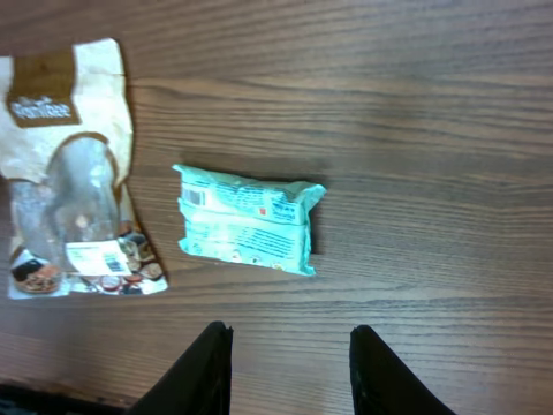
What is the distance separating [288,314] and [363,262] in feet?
0.291

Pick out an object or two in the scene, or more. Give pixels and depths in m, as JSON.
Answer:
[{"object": "teal packet", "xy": [248, 219], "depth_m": 0.297}, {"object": "pouch", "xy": [63, 173], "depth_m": 0.340}]

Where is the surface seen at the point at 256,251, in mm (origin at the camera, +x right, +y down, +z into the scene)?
(-15, 35, 299)

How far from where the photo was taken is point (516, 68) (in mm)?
230

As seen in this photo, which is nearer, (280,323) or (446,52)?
(446,52)

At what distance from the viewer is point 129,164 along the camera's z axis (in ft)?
1.111

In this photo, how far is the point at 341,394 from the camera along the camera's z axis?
0.356m

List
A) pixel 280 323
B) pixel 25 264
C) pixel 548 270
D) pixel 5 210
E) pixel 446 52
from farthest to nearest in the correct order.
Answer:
pixel 5 210
pixel 25 264
pixel 280 323
pixel 548 270
pixel 446 52

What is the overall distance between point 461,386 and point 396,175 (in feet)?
0.652

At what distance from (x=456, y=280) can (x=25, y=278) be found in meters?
0.393

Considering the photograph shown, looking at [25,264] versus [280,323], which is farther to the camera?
[25,264]

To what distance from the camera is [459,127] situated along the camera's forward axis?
9.88 inches

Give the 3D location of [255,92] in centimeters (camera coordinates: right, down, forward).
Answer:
(-1.6, -8.7, 28.6)

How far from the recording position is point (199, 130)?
1.015ft

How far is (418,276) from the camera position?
0.294 meters

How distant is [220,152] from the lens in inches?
12.20

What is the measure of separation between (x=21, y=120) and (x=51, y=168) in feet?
0.155

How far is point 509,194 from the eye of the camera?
0.836 ft
